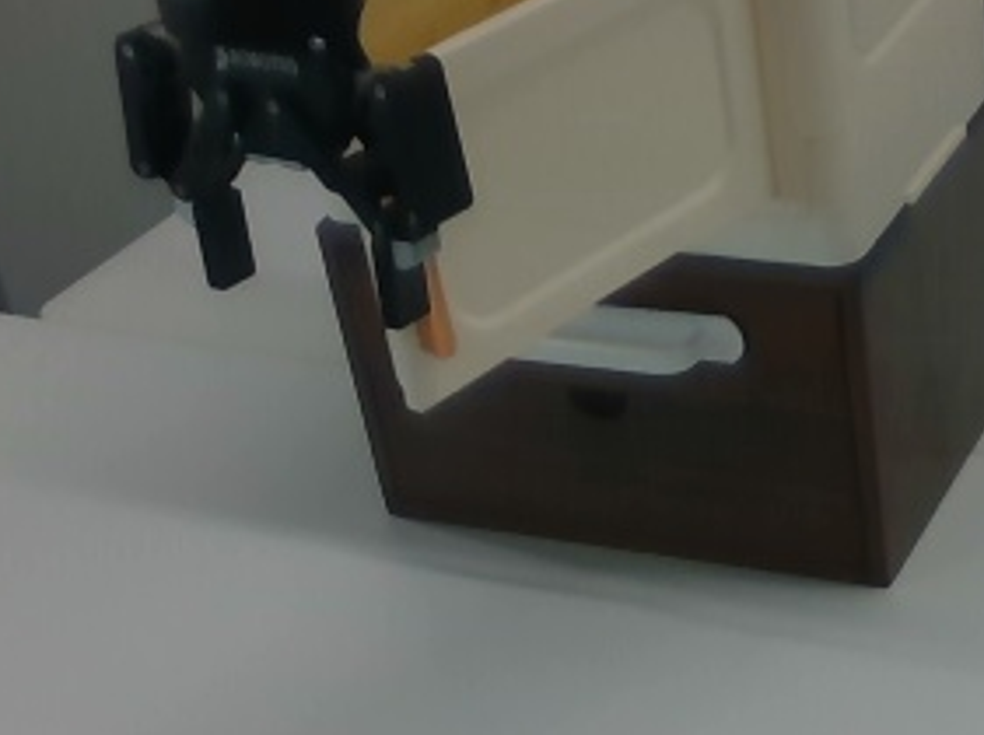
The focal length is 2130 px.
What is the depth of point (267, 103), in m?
0.780
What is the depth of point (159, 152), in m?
0.838
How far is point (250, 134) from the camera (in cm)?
80.5
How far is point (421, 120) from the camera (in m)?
0.774
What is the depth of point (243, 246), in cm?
86.3
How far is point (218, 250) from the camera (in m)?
0.852
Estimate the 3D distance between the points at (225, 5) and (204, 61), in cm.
5.6
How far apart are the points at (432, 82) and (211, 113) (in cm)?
9.2
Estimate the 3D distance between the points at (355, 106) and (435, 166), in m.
0.038
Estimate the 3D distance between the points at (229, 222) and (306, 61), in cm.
10.6
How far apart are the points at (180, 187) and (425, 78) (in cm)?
13.2
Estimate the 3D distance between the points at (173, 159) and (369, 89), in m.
0.125
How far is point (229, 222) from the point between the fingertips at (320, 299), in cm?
5.1
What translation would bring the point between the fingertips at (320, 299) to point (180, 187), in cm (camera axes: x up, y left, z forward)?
4.4, 5.4, -0.5
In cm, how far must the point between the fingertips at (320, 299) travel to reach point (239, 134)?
7.3
